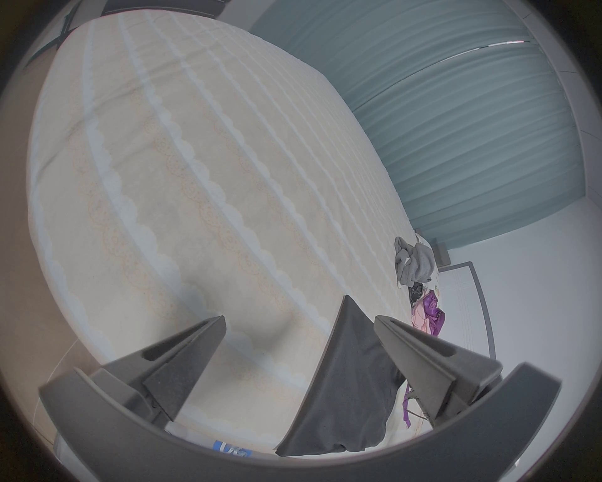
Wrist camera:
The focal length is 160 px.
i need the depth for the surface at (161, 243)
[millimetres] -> Roughly 100 mm.
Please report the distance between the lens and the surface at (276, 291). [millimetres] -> Roughly 164 mm.
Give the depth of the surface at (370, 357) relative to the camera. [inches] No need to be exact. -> Roughly 9 in.
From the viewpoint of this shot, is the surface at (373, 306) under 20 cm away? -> No.
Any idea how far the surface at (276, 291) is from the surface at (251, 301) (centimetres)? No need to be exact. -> Roughly 3 cm.
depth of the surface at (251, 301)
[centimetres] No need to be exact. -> Roughly 14 cm.
